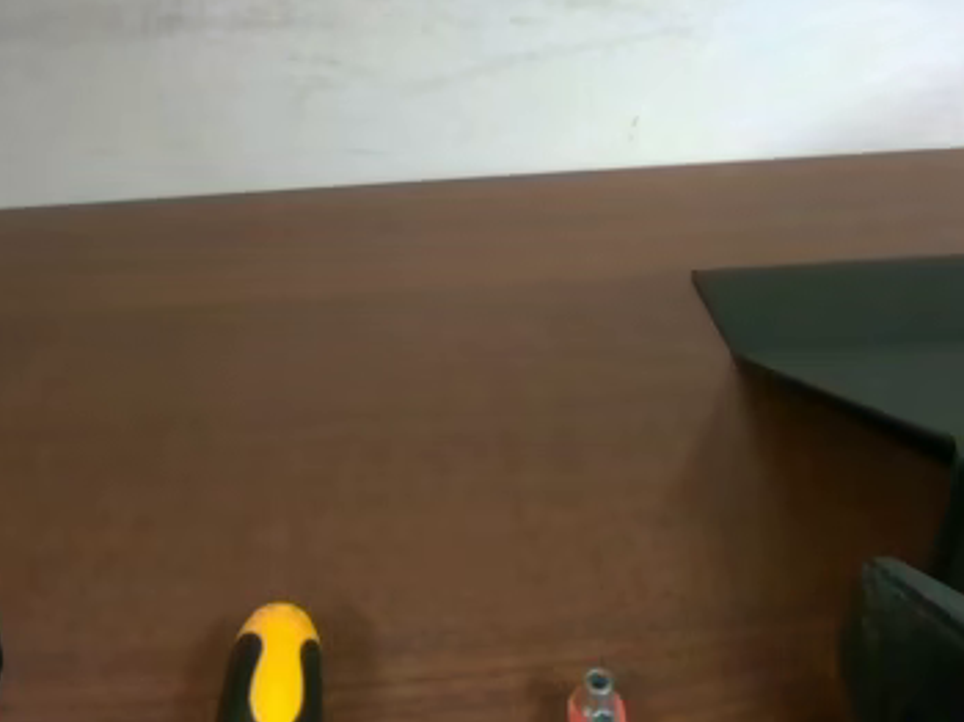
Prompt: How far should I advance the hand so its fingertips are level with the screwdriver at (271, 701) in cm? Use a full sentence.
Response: In the gripper's forward direction, the gap from the tips to the screwdriver at (271, 701) measures 10.0 centimeters.

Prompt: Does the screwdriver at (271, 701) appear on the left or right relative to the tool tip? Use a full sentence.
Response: In this image, the screwdriver at (271, 701) sits on the gripper's left.

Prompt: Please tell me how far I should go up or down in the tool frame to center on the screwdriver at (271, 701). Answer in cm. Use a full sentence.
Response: In the gripper frame, the vertical correction needed to align with the screwdriver at (271, 701) is 13.6 centimeters down.

